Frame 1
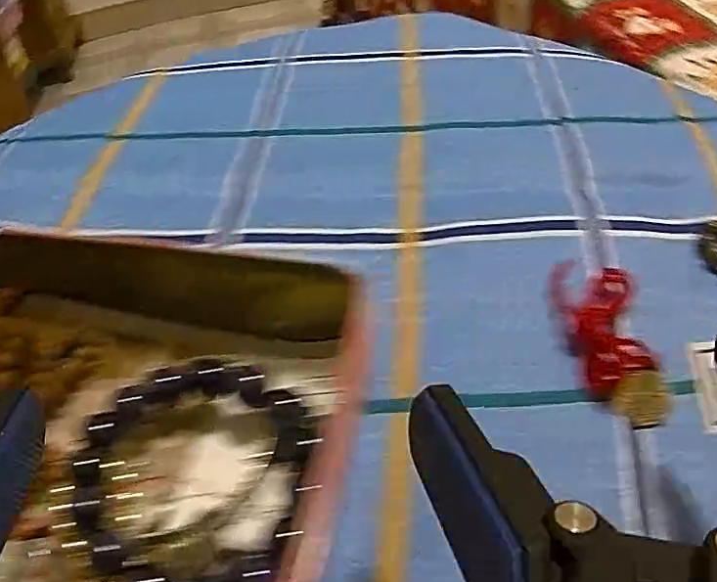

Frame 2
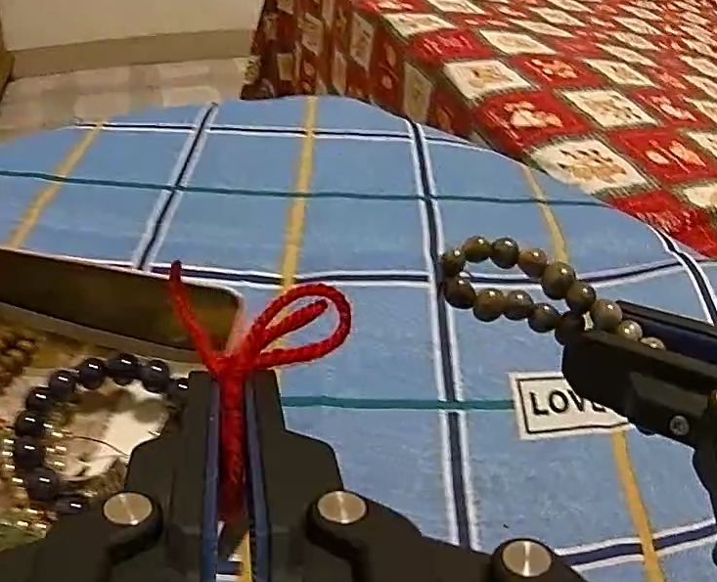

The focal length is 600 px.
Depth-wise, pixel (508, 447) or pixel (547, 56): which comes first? pixel (508, 447)
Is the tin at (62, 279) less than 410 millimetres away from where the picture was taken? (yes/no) Yes
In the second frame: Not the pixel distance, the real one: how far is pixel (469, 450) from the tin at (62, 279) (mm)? 193
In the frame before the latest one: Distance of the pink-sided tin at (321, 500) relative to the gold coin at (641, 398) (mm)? 121
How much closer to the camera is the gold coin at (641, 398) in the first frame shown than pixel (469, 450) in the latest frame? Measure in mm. 57
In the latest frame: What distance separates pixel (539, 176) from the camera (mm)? 418
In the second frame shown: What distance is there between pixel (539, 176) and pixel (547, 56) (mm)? 333
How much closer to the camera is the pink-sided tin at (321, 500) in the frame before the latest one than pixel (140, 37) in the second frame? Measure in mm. 1870
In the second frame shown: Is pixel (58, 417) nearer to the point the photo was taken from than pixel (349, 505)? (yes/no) No
